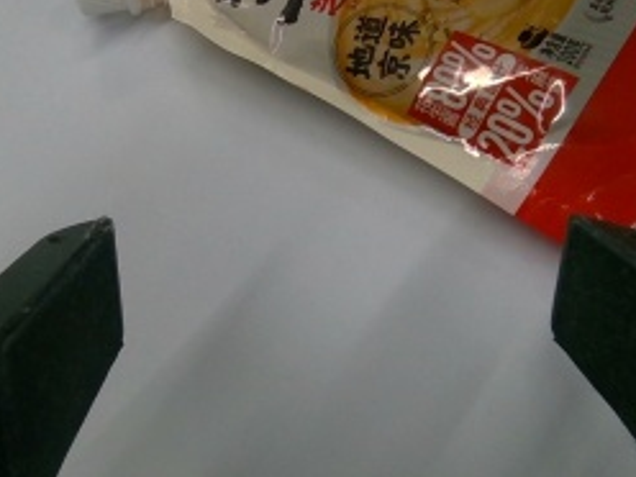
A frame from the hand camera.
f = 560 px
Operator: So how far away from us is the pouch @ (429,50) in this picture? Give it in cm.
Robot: 13.3
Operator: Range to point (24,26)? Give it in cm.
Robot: 17.4
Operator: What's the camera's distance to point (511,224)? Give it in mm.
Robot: 131
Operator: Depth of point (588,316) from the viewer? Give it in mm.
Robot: 90
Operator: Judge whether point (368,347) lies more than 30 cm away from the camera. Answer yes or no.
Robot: no
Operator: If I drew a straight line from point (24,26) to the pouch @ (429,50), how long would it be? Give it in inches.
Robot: 5.2
